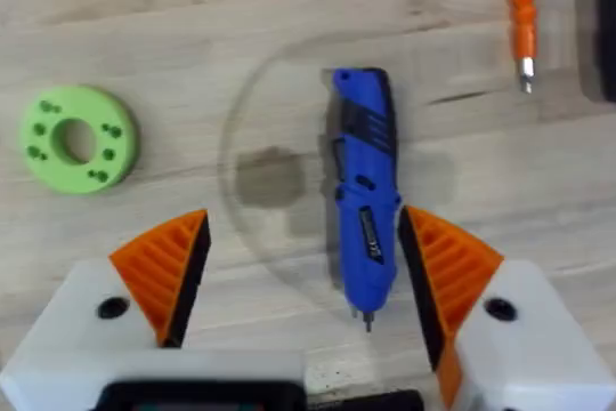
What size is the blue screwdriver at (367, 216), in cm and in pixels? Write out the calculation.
True size ~ 21.2 cm
Endpoints: (361, 69), (372, 321)
Size in the image = sqrt((372 - 361)**2 + (321 - 69)**2) = 252 px
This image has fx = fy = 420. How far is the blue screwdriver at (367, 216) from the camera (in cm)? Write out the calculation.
Depth = focal length * true size / size in the image = 420 * 21.2 / 252 = 35.3 cm
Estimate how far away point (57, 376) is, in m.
0.111
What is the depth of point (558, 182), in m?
0.374
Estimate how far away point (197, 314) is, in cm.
39.5
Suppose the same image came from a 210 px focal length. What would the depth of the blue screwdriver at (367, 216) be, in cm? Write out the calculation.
Depth = focal length * true size / size in the image = 210 * 21.2 / 252 = 17.7 cm
